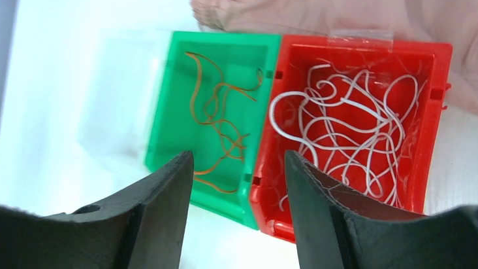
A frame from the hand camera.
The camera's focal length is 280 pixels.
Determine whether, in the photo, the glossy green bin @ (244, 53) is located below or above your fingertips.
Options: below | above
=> above
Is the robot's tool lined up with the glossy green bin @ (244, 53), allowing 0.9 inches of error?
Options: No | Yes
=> No
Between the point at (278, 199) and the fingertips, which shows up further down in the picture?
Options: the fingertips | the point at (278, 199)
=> the point at (278, 199)
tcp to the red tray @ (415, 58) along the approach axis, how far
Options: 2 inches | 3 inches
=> 3 inches
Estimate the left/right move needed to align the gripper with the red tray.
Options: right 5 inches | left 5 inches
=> right 5 inches
